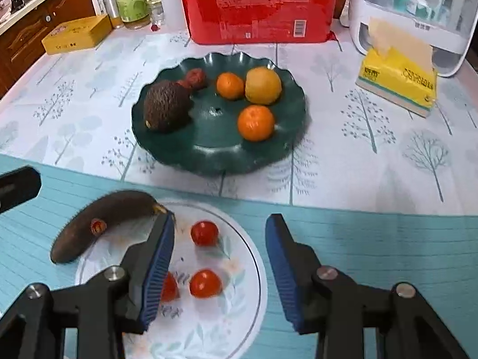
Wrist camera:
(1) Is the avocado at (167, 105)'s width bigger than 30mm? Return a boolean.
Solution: true
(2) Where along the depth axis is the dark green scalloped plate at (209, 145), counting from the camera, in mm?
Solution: Estimated at 347mm.
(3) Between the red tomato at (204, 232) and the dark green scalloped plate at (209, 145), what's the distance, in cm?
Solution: Approximately 12.4cm.
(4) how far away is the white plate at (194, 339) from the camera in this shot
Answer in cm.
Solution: 20.8cm.
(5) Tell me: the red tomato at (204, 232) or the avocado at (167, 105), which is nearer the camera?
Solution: The nearer one is the red tomato.
